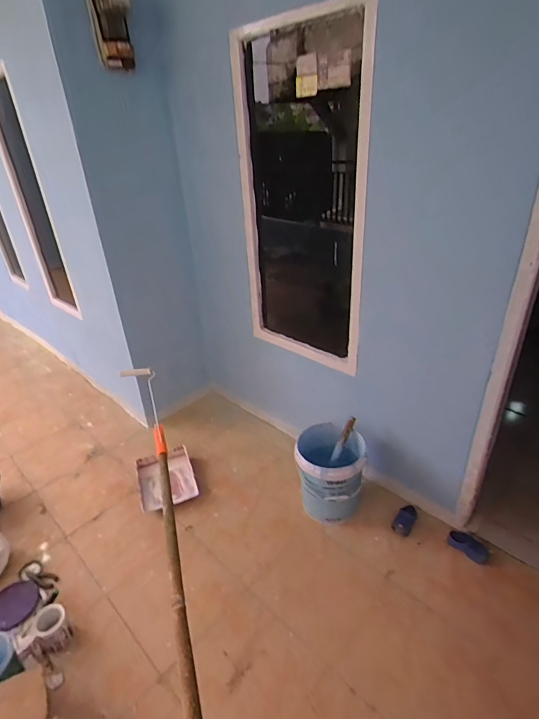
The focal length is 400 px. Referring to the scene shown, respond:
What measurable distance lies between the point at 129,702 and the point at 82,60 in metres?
2.642

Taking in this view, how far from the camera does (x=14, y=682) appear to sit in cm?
118.2

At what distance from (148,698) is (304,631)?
0.561 meters

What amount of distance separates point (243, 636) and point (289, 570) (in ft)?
0.976

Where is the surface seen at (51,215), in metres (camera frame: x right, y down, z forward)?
(-1.241, -0.819, 2.259)

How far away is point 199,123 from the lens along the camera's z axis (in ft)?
6.421

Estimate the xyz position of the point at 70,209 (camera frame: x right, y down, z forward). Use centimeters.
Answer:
(-103.8, -78.3, 206.5)

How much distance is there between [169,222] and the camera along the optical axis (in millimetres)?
2257

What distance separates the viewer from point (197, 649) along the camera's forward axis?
143.1 cm

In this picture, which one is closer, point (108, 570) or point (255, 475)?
point (108, 570)

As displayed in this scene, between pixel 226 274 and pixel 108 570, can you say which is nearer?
pixel 108 570

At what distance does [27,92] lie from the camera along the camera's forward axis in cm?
183.6

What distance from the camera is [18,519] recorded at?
1950mm

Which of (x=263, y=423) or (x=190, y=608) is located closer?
(x=190, y=608)

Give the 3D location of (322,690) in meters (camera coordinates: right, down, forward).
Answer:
(0.168, 1.060, 1.270)

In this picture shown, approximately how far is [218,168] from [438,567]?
82.14 inches

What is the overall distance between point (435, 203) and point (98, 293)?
175.0cm

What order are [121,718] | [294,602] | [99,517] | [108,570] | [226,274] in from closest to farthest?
1. [121,718]
2. [294,602]
3. [108,570]
4. [99,517]
5. [226,274]

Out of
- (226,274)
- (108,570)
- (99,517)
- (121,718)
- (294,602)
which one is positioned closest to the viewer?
(121,718)

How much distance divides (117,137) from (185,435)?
1650 mm

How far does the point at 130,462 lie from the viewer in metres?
2.141

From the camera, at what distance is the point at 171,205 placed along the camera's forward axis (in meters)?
2.215

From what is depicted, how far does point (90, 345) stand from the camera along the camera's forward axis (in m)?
2.641
